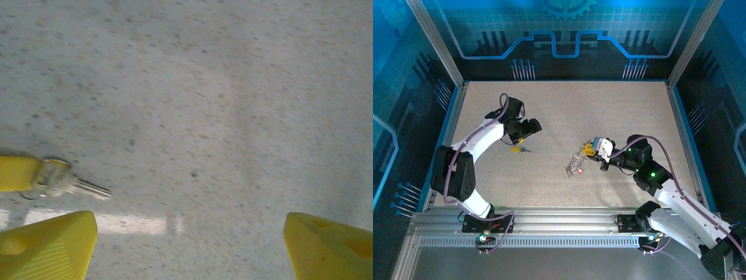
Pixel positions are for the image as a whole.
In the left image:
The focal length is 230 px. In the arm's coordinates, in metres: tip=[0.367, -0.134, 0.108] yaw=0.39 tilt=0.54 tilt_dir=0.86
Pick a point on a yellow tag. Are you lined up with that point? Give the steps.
Yellow tag: at (17, 173)
Where the gripper would land: (131, 158)
Gap right in the picture ~ -0.072 m
Gap up in the picture ~ 0.003 m
Picture right, in the arm's axes = (cos(yaw), sin(yaw)) = (cos(0.39), sin(0.39)) = (0.925, 0.380)
Picture up, in the arm's axes = (-sin(yaw), cos(yaw)) = (-0.380, 0.925)
Move = gap right * picture right + gap up * picture up = -0.072 * (0.925, 0.380) + 0.003 * (-0.380, 0.925) = (-0.068, -0.025) m
Target = tip + move = (0.367, -0.134) + (-0.068, -0.025) = (0.299, -0.159) m
Distance to move = sqrt((-0.068)**2 + (-0.025)**2) = 0.072 m
Lined up (within 0.02 m)? 0.072 >= 0.02, so no
